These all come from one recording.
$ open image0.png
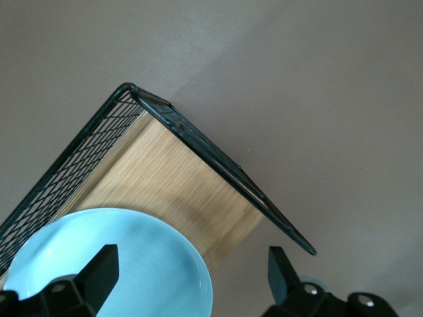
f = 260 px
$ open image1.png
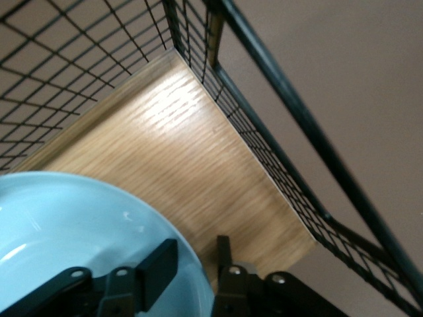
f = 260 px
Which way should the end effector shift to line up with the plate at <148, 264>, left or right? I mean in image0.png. Left
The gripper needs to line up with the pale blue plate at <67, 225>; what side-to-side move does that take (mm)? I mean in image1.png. Left: 74 mm
